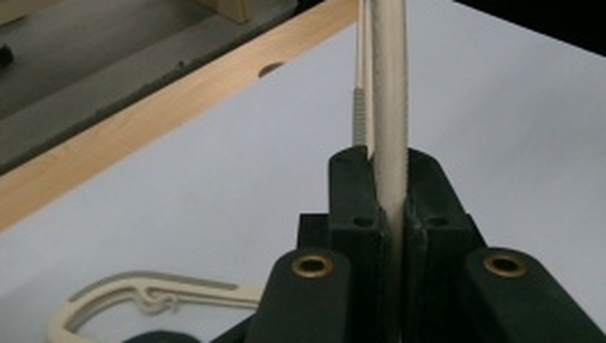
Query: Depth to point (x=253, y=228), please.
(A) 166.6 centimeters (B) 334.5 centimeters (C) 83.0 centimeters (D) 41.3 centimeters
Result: (D) 41.3 centimeters
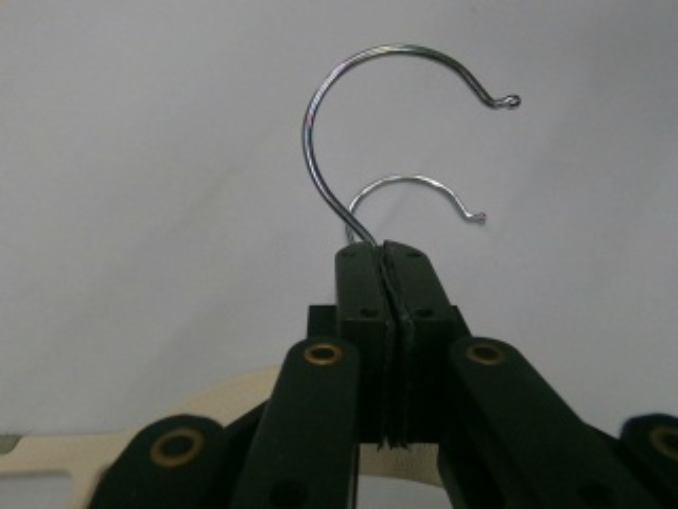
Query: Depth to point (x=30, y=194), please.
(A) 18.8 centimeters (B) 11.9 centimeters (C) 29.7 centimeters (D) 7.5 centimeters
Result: (A) 18.8 centimeters
